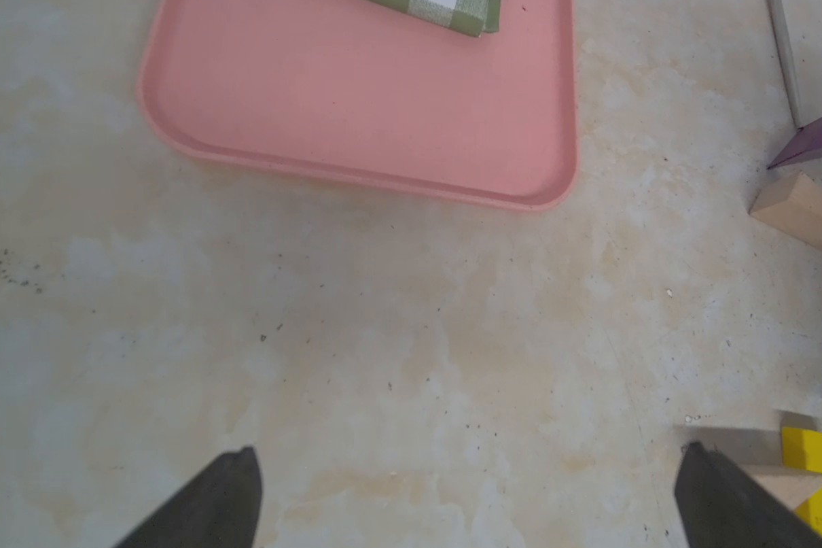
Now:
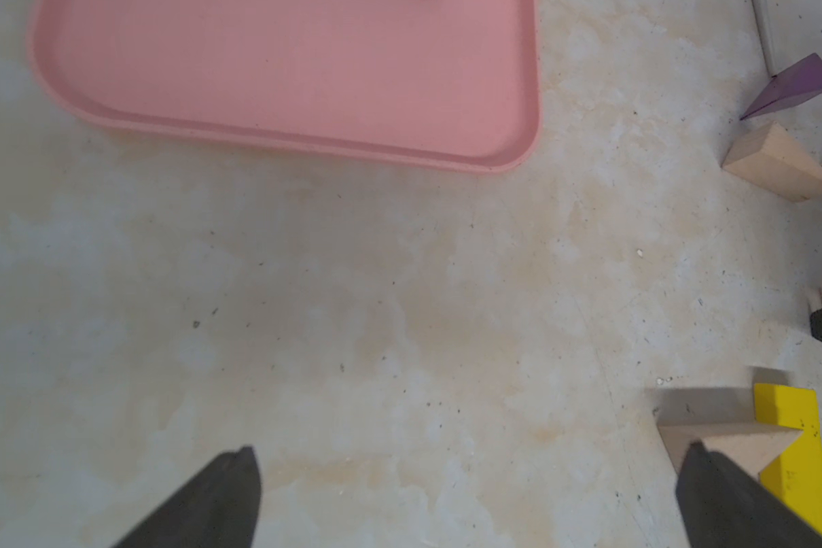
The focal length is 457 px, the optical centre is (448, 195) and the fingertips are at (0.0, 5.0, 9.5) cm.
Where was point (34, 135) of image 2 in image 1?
[135, 163]
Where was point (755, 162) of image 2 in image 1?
[782, 210]
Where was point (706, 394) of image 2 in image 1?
[734, 434]
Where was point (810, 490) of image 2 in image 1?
out of view
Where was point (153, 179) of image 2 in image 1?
[232, 204]
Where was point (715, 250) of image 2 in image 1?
[742, 293]
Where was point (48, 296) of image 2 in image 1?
[139, 305]
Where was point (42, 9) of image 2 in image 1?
[150, 55]
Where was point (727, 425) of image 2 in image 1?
[755, 467]
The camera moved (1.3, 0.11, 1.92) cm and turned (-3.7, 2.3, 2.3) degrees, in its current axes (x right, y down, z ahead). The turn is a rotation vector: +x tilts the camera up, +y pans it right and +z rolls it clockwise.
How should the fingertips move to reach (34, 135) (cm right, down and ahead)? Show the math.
Same point in image 1: (135, 163)
Lens distortion: small
Corrected for the turn = (135, 163) rotated by (3.7, -2.3, -2.3) degrees = (104, 145)
Shift in x = 104 - 34 = 70 px
Pixels from centre = 104 - 448 = -344 px
Depth = (focal length · move right - pixels from centre · move ahead) / shift = (457 · 1.3 - (-344) · 1.92) / 70 = (594.1 - (-660.48)) / 70 = 1254.58 / 70 = 17.9 cm
Right of the camera ≈ -16.3 cm
Down from the camera ≈ -2.2 cm
From the fingertips = (right, down, depth) - fingertips = (-16.3, -2.2, 17.9) - (0.0, 5.0, 9.5) = (-16.3, -7.2, 8.4) cm
Between the fingers? no
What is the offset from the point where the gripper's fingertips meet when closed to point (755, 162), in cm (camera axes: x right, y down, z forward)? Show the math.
Same point in image 1: (782, 210)
Lens distortion: small
Corrected for the turn = (782, 210) rotated by (3.7, -2.3, -2.3) degrees = (755, 168)
Shift in y = 168 - 162 = 6 px, too small to triangulate
Estimated depth ≈ 27.7 cm
Right of the camera = (x - centre x) · depth / focal length = (755 - 448) · 27.7 / 457 = 18.6 cm
Down from the camera = (y - centre y) · depth / focal length = (162 - 195) · 27.7 / 457 = -2.0 cm
From the fingertips = (right, down, depth) - fingertips = (18.6, -2.0, 27.7) - (0.0, 5.0, 9.5) = (18.6, -7.0, 18.2) cm
Between the fingers? no
